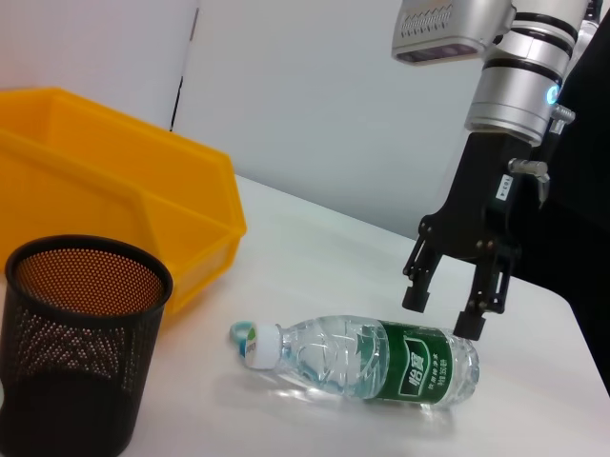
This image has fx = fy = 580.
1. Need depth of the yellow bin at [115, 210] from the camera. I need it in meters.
0.400 meters
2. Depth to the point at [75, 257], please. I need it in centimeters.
33.8 centimeters
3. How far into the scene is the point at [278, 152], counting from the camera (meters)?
0.858 meters
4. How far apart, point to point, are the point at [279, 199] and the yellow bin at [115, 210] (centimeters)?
42.3 centimeters
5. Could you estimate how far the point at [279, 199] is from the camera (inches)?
31.9 inches
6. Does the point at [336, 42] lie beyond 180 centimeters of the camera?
no
